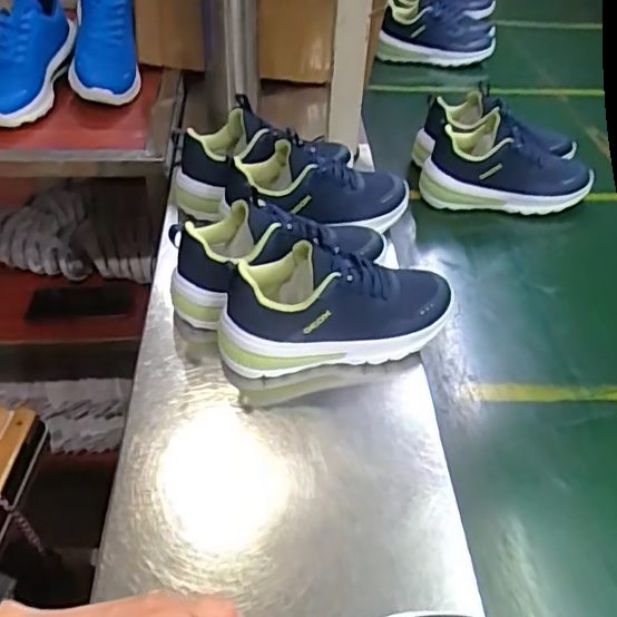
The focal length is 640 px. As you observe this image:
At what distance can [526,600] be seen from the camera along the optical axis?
468 mm

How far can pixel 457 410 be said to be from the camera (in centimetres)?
60.7

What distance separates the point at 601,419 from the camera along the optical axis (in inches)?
23.86

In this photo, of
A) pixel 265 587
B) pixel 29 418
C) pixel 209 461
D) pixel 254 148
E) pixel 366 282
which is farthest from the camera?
pixel 29 418

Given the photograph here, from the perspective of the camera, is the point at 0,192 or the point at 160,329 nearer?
the point at 160,329

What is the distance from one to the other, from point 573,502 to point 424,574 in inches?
6.66

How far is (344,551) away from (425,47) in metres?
1.01

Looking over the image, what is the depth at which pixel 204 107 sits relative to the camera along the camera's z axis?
3.527 feet

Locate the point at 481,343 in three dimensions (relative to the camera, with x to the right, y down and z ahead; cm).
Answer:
(18.2, 3.7, 66.8)

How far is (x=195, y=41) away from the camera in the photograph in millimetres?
1131

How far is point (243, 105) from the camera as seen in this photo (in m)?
0.74

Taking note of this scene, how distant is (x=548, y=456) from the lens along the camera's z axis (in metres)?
0.57

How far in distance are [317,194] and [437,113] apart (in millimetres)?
275

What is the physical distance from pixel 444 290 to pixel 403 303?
50 millimetres

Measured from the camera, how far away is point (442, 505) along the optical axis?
494 mm

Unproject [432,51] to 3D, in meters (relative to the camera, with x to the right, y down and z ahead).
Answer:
(0.237, -0.491, 1.217)

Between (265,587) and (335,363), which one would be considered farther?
(335,363)

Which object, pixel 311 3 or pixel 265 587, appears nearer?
pixel 265 587

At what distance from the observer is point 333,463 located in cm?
51.4

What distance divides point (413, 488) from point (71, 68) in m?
0.78

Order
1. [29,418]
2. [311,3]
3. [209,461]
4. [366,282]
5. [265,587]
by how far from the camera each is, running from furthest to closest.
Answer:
[311,3] > [29,418] > [366,282] > [209,461] > [265,587]

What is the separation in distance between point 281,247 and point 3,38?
0.62 metres

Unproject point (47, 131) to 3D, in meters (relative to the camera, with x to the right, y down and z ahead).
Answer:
(-0.357, -0.242, 0.871)
